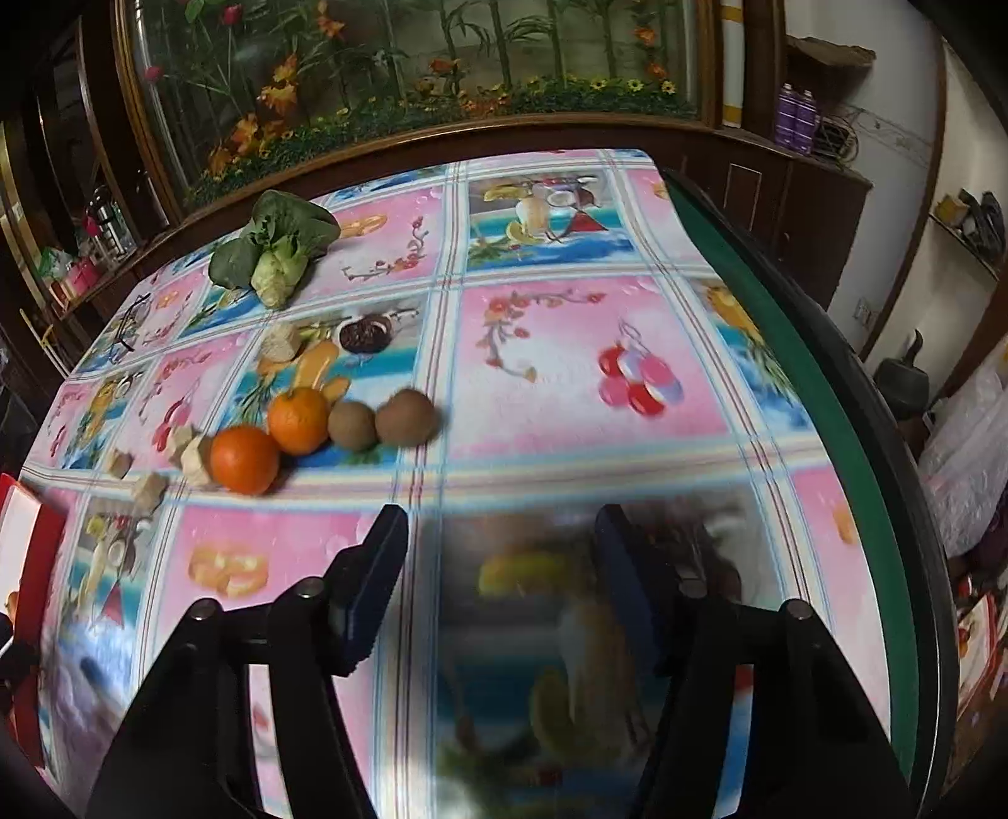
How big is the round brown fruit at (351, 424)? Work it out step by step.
True size ≈ 2.1 cm
Opposite edges: (348, 400), (355, 452)
Apparent size = √((355 − 348)² + (452 − 400)²) = 52 px
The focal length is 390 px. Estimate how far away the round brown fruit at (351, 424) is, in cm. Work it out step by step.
Depth = focal length × true size / apparent size = 390 × 2.1 / 52 = 15.8 cm
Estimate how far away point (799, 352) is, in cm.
16.7
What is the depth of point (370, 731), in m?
0.088
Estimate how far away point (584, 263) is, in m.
0.235
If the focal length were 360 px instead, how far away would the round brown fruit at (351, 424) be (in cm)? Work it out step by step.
Depth = focal length × true size / apparent size = 360 × 2.1 / 52 = 14.5 cm
